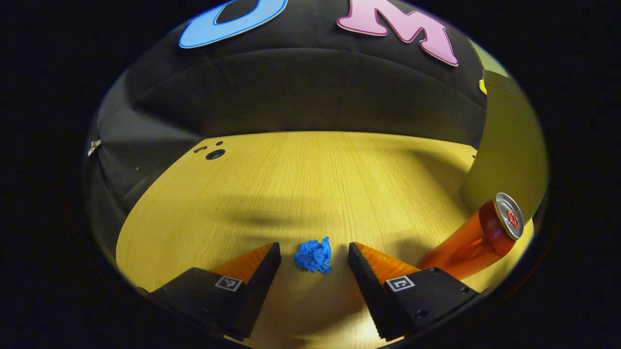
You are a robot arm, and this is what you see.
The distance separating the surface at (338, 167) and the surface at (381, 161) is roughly 100 mm.
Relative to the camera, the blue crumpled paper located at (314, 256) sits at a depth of 130 mm.
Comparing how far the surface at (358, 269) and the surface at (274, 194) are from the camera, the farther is the surface at (274, 194).
